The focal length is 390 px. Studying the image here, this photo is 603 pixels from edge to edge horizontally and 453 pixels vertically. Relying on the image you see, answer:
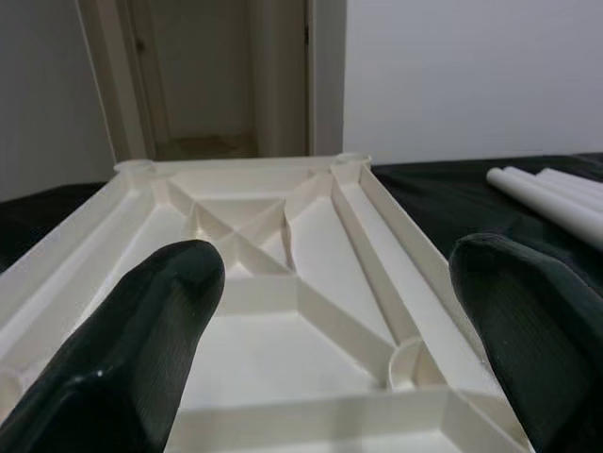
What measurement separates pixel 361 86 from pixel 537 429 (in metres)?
0.63

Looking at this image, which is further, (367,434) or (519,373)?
(367,434)

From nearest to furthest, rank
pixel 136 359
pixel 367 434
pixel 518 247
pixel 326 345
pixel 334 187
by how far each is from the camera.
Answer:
pixel 136 359, pixel 518 247, pixel 367 434, pixel 326 345, pixel 334 187

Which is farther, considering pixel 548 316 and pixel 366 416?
pixel 366 416

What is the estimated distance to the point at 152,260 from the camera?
7.8cm

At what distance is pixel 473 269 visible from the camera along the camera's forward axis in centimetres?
8.9

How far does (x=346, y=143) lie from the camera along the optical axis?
670 mm

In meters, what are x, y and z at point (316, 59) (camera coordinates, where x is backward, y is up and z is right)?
(-0.721, 0.315, 0.016)

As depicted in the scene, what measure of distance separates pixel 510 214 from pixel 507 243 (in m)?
0.41

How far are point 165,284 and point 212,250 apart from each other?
0.083 feet

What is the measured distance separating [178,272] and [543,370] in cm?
6.9

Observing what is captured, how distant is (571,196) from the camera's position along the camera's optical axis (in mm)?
439

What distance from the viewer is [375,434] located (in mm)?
177

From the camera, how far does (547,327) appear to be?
0.07 m

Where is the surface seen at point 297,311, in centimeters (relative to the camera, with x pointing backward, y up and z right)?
(-26.1, -5.7, -0.7)

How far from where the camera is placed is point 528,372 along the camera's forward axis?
7.1 cm

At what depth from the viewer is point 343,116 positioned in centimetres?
64.7

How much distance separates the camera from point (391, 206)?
347mm

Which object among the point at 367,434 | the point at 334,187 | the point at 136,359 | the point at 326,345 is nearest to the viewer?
the point at 136,359

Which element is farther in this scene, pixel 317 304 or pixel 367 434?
pixel 317 304

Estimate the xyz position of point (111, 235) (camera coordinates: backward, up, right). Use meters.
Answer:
(-0.329, -0.007, -0.169)
